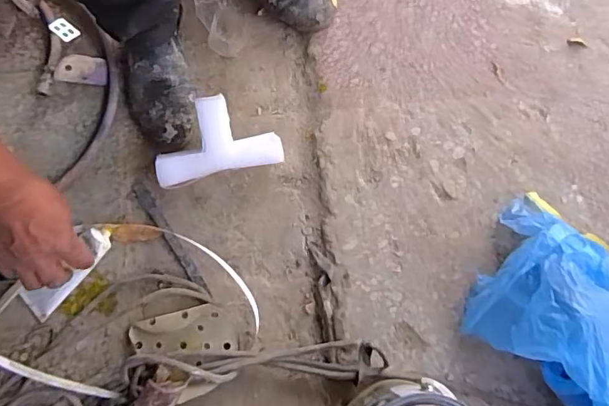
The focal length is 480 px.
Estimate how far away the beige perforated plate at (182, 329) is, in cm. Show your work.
Edge pixels: (127, 334), (233, 327)
Real size ≈ 14.0 cm
Size in the image = √((233 − 127)² + (334 − 327)²) = 106 px
Depth = focal length × real size / size in the image = 480 × 14.0 / 106 = 63.4 cm
